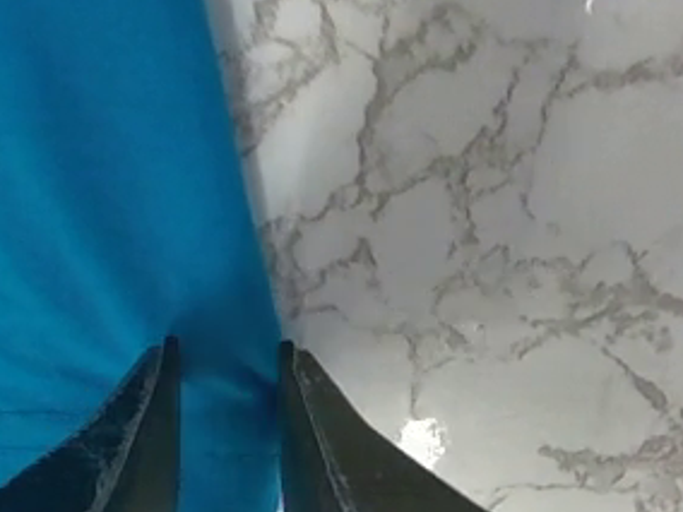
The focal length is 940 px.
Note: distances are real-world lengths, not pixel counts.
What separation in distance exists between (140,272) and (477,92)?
5.9cm

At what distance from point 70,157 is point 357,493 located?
7.5 centimetres

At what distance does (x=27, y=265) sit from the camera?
0.149 metres

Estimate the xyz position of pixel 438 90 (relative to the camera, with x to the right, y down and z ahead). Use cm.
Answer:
(1.3, -2.3, 13.0)

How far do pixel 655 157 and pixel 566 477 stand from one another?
5.8cm

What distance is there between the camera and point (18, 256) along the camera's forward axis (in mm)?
148

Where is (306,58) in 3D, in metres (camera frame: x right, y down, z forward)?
(-0.005, -0.027, 0.129)

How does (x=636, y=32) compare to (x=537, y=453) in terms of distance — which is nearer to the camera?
(x=636, y=32)

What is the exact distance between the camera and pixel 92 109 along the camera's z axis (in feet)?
0.441

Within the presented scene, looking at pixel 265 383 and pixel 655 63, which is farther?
pixel 265 383

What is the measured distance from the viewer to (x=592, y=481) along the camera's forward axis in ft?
0.527

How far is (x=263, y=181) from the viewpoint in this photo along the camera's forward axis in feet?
0.458

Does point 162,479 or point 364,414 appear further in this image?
point 364,414

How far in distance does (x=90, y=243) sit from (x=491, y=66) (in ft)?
0.218

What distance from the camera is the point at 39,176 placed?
0.141 m

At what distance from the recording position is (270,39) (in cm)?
12.9

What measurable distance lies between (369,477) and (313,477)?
17 millimetres

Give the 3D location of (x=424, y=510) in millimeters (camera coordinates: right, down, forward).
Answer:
(7, 23, 85)

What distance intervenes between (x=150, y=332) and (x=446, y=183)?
0.054 metres

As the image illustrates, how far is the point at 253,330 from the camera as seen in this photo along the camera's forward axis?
151mm

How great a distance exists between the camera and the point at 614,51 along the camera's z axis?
125mm
